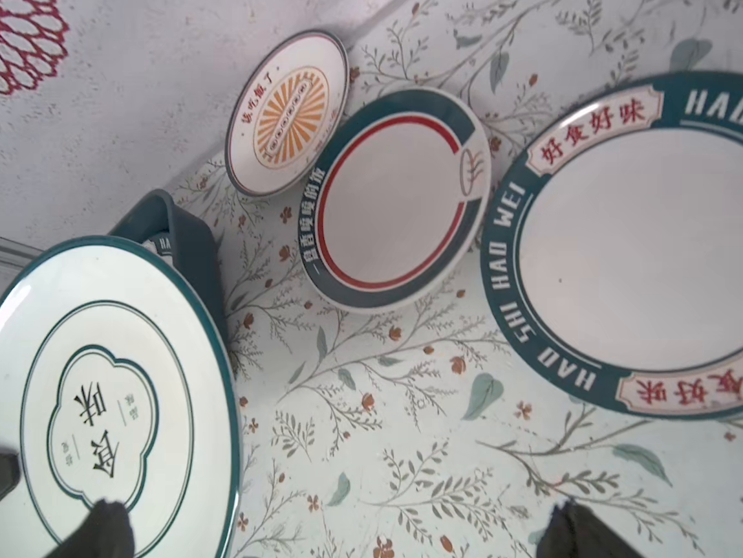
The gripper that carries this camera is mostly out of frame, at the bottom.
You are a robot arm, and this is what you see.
The lettered plate at (x=694, y=240) is located 24.5 centimeters from the end effector's fingertips.
